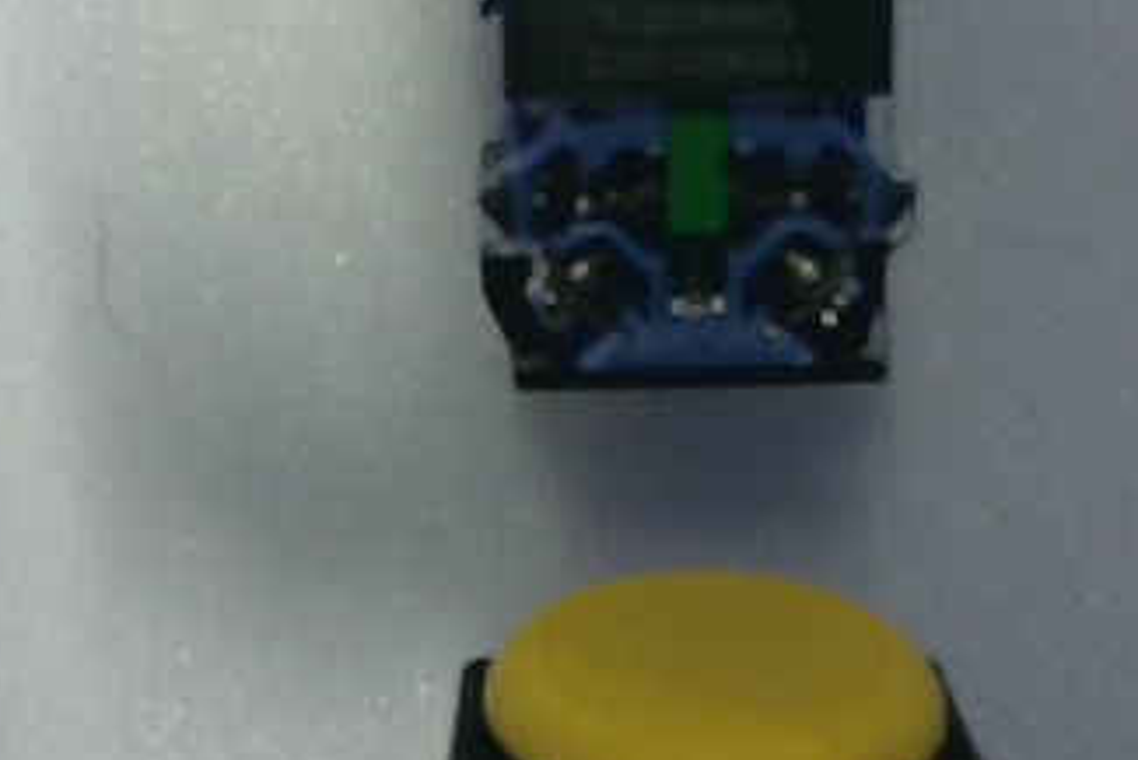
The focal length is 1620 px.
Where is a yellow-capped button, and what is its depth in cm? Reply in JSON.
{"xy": [677, 698], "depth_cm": 13.6}
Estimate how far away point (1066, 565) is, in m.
0.172
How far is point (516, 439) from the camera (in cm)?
16.9
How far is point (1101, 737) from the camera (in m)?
0.139
